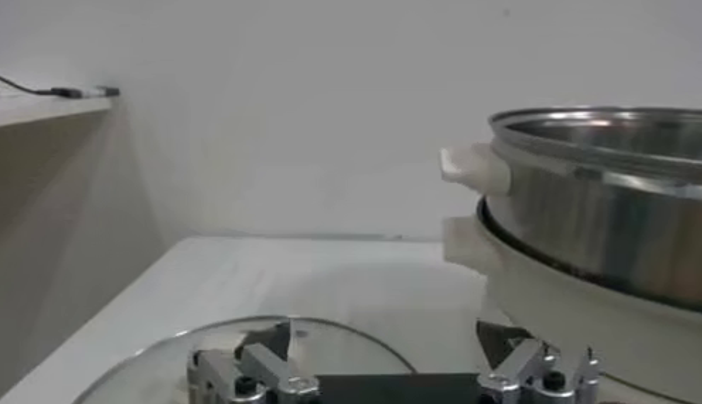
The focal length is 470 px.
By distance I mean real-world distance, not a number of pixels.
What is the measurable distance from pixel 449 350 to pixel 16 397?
379 millimetres

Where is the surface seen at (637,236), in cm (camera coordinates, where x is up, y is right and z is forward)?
(-1.7, 14.6, 23.1)

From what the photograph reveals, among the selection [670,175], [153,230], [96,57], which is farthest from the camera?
[153,230]

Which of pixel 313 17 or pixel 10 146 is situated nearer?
pixel 313 17

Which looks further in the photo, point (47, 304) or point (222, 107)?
point (47, 304)

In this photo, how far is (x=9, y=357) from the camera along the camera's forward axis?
0.831 meters

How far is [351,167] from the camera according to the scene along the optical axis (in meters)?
0.690

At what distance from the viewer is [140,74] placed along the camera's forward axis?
2.213ft

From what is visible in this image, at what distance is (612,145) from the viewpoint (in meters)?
0.433

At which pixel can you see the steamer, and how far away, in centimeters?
(654, 224), 22.5 centimeters

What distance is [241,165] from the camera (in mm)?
701

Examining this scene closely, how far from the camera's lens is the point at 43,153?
2.351 ft

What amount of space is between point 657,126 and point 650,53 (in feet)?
0.833

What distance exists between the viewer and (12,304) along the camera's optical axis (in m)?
0.797

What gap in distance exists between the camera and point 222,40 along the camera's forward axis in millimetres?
653

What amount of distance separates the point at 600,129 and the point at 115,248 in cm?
70.9

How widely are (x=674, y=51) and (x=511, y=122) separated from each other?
38.8 cm

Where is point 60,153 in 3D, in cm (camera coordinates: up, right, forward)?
(7.3, -44.2, 71.5)
